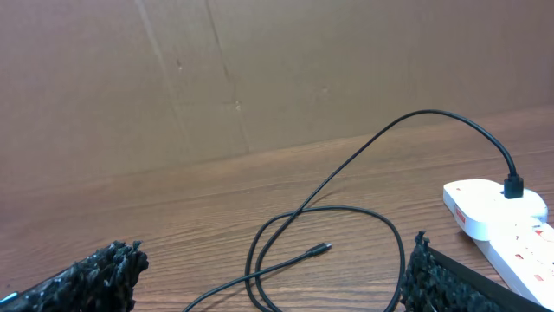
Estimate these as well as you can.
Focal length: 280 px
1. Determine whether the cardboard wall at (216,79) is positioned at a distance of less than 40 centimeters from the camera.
no
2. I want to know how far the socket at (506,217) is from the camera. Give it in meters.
0.259 meters.
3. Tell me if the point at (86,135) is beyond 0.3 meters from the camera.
yes
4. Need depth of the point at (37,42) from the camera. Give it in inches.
Somewhere near 24.2 inches.
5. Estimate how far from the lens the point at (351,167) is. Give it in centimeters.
Roughly 50.1 centimeters from the viewpoint.
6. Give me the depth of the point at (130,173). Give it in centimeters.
The camera is 73.2 centimeters from the point at (130,173).
